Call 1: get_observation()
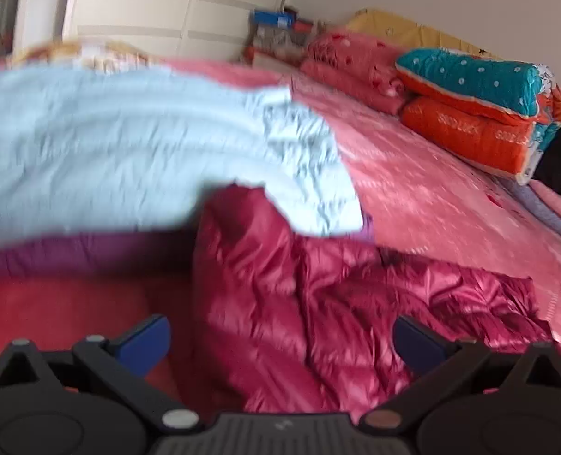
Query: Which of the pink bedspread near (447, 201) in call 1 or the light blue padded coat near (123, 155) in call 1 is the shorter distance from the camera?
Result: the light blue padded coat
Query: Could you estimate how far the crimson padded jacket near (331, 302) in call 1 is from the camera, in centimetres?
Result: 27.6 centimeters
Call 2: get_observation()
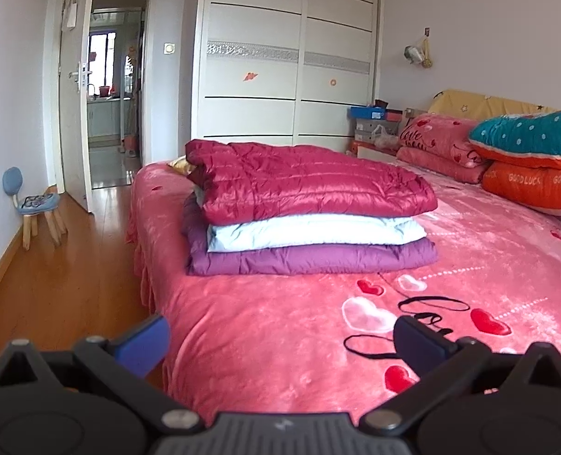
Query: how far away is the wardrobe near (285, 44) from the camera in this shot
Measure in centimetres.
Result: 218.8 centimeters
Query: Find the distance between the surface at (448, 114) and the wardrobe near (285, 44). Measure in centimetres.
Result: 119.4 centimeters
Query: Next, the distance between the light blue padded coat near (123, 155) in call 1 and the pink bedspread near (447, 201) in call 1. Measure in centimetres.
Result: 72.7 centimeters
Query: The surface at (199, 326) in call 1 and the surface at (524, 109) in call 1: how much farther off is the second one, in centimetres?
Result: 64.7 centimeters
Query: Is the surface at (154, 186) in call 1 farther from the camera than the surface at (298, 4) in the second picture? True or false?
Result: false
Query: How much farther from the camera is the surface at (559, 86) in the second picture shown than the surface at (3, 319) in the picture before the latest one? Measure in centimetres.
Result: 107.9 centimeters
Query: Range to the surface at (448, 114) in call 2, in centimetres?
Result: 190.9 centimeters
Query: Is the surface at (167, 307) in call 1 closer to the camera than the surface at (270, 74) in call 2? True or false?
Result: true
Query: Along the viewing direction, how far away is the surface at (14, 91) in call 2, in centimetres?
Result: 129.8 centimeters
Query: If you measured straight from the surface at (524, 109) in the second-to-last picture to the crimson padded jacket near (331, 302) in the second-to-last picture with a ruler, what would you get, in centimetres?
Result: 103.9 centimeters
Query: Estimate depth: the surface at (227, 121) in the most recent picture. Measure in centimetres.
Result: 223.1 centimeters
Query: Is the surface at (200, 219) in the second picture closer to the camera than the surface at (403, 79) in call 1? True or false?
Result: true
